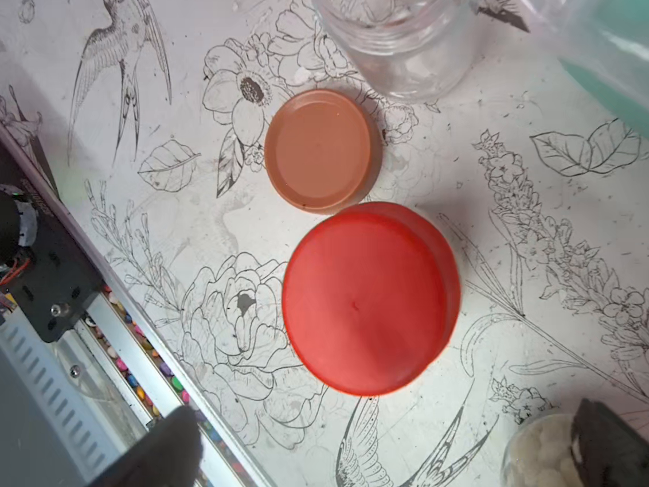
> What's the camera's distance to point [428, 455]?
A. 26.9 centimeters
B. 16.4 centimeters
A.
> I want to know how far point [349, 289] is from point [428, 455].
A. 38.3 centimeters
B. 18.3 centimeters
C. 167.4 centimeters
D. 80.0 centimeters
B.
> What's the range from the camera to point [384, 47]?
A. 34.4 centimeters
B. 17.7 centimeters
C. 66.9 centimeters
B.
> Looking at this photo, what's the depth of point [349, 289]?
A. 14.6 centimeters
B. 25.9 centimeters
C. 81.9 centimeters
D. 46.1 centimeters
A.
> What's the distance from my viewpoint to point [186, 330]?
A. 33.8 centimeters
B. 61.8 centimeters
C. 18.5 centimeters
A.
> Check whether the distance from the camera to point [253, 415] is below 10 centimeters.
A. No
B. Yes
A.
